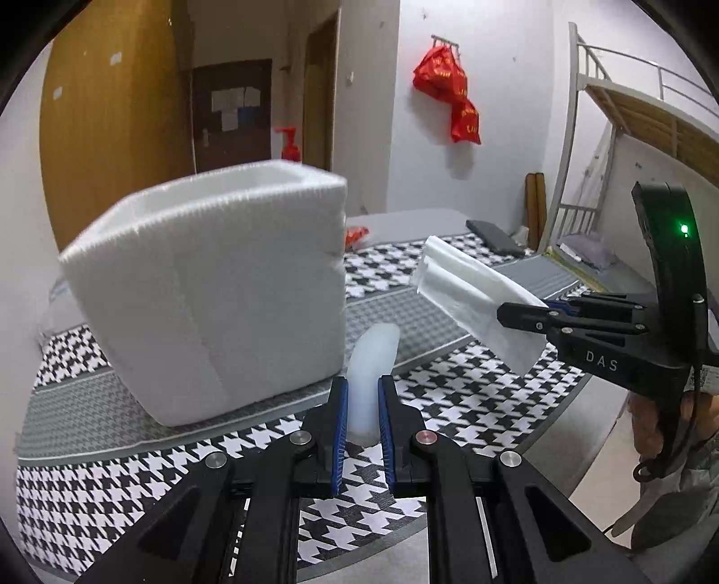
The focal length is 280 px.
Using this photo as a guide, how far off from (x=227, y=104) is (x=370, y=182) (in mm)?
2714

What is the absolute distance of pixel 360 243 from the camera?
474 millimetres

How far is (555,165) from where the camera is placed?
5.595 ft

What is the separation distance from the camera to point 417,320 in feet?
1.028

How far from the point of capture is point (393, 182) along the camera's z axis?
54.06 inches

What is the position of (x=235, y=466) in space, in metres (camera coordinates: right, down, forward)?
(-0.037, 0.045, 0.066)

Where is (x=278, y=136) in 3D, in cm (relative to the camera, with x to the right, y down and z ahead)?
(-111.0, -236.5, 304.4)

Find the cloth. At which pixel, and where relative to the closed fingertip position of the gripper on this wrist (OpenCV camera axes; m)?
(472, 301), offset (0.086, -0.044, 0.071)

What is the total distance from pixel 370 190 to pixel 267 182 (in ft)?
4.754

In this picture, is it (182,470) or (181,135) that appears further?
(181,135)

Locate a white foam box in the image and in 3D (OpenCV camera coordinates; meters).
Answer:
(215, 292), at (-0.081, -0.011, 0.138)

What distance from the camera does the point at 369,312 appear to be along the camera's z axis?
1.056ft

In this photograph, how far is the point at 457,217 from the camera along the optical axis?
2.119ft

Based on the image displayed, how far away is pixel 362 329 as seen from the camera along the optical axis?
0.297 metres

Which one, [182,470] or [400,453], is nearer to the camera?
[400,453]

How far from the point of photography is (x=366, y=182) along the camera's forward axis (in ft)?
5.123

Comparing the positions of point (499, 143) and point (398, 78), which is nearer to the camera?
point (398, 78)

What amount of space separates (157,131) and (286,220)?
1.944 meters

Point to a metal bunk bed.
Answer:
(631,130)

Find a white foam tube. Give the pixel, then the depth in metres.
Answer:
[372, 364], 0.137 metres
